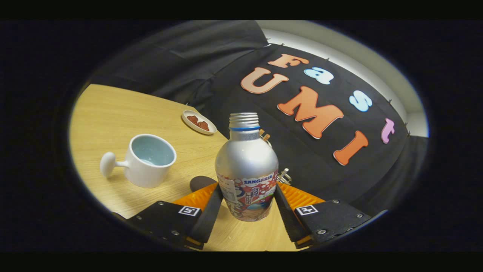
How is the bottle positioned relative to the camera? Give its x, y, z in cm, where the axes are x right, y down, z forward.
(0.2, 1.8, 10.2)
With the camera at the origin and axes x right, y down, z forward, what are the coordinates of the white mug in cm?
(-13.9, 4.0, 11.9)
